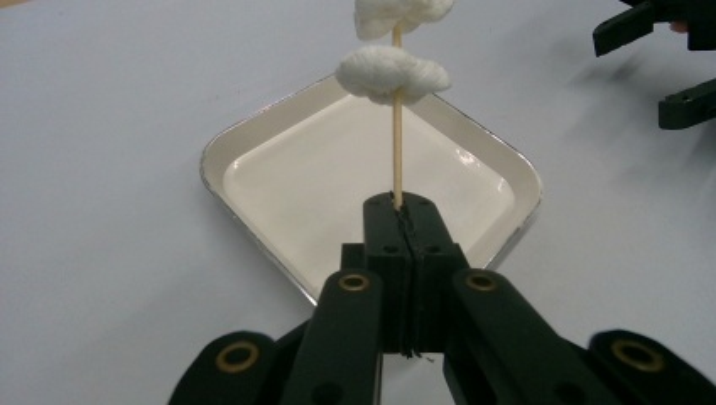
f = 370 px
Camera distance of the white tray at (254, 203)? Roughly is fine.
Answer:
20 cm
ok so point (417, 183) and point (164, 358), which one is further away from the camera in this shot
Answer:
Point (417, 183)
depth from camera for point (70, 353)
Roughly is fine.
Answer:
15 cm
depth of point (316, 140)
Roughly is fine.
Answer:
23 cm
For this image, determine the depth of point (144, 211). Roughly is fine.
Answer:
19 cm
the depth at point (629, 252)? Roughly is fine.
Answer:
21 cm
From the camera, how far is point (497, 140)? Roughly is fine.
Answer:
22 cm
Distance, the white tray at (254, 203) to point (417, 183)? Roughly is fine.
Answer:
10 cm
